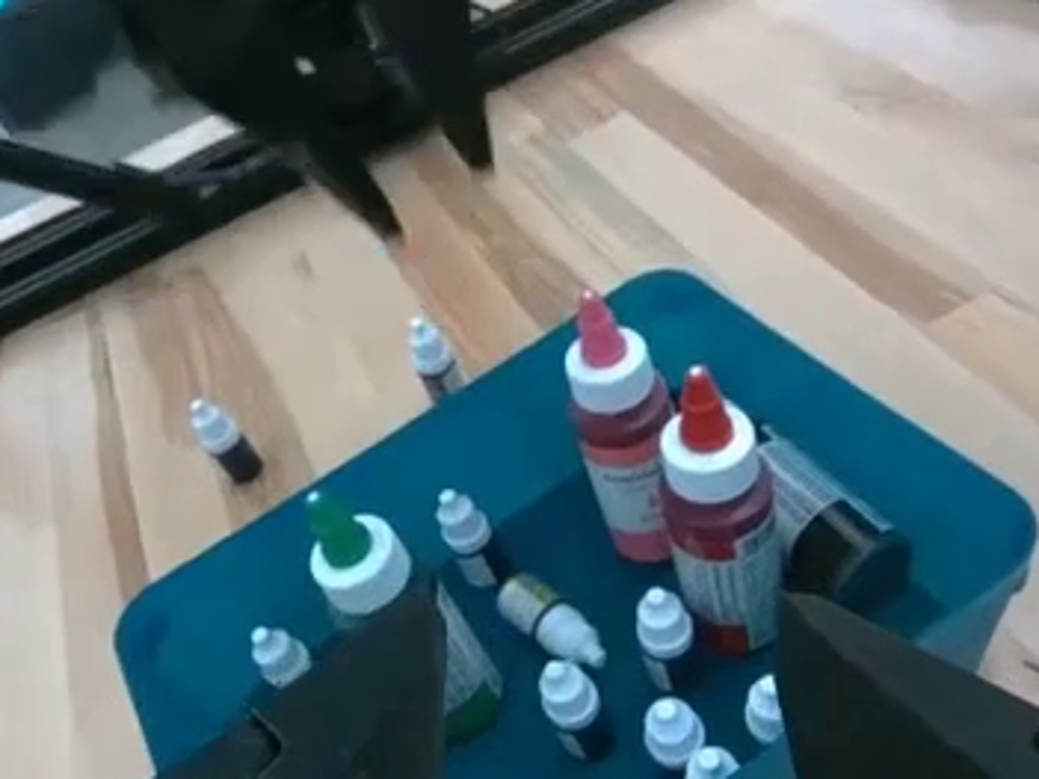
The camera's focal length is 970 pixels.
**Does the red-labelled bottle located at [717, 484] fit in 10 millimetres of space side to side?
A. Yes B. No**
B

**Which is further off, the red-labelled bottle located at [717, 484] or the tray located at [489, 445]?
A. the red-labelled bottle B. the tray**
B

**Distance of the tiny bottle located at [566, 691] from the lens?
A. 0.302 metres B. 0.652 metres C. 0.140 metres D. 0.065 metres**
A

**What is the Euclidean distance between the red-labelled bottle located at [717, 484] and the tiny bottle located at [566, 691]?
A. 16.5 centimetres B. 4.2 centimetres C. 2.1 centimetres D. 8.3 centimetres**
D

